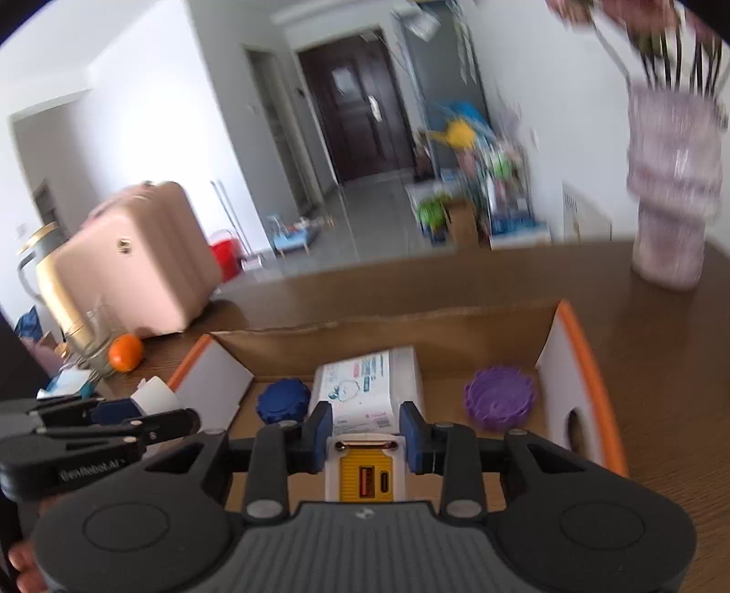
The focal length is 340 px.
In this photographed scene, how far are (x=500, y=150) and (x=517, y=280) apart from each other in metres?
1.514

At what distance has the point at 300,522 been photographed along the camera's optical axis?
0.052 meters

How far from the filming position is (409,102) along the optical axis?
357.7 cm

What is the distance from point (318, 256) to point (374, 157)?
2.370 metres

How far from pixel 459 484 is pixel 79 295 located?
67.6 cm

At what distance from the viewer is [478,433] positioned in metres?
0.233

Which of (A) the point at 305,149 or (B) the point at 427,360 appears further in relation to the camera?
(A) the point at 305,149

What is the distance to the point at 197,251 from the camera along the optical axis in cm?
49.4

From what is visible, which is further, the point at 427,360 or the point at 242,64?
the point at 242,64

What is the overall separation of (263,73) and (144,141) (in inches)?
63.83

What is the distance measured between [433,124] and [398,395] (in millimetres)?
2683

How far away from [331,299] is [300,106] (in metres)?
4.174

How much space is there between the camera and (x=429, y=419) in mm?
255

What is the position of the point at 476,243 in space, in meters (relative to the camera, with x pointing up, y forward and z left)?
(0.539, 2.005, -0.684)

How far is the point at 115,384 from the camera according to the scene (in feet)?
1.425

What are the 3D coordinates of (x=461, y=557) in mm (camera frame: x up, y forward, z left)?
(-36, 43, -15)

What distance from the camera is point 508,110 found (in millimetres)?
1584

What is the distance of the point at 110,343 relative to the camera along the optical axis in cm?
46.2

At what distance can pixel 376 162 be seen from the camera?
417.2 cm

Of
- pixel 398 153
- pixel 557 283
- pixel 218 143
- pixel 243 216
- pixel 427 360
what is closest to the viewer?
pixel 427 360

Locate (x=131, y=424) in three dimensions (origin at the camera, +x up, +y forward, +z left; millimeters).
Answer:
(-55, 157, 137)

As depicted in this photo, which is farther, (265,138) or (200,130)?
(265,138)

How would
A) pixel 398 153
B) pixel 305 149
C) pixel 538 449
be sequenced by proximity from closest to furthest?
pixel 538 449, pixel 305 149, pixel 398 153
